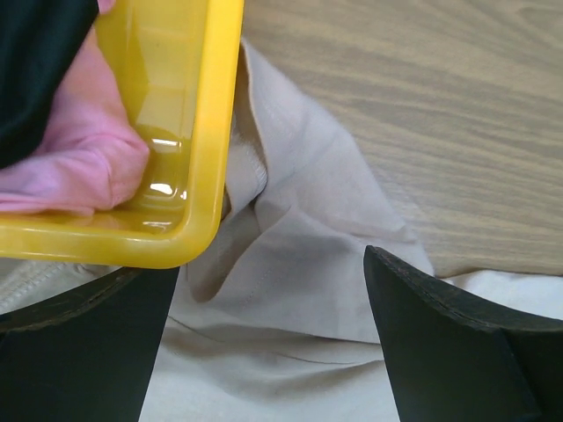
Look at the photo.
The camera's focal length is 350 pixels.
In this image, is the spot at pixel (356, 245) over 0.1 m away from the camera? Yes
Which is closer to the camera if you compare the spot at pixel (277, 402) and the spot at pixel (154, 283)? The spot at pixel (154, 283)
From the camera, how far is the spot at pixel (125, 260)? 0.110 m
Please estimate how far the spot at pixel (356, 245) lies from the spot at pixel (35, 164). 0.143 m
Please compare the spot at pixel (35, 164) and the spot at pixel (455, 354) and say which is nearer to the camera. The spot at pixel (455, 354)
What is the distance between the spot at pixel (277, 402) and the spot at pixel (125, 260), measured point to point? 0.127 m
